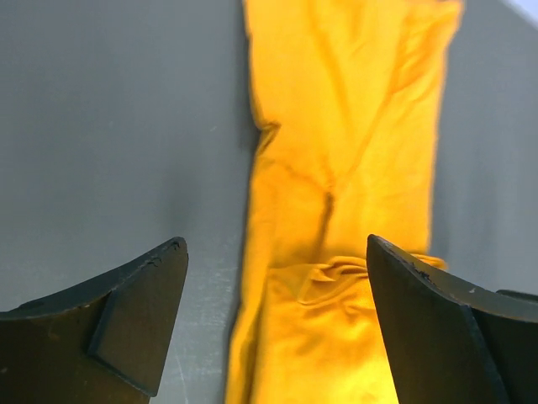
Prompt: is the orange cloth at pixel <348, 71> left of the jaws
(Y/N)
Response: N.

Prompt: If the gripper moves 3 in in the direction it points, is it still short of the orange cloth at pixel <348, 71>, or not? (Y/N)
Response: Y.

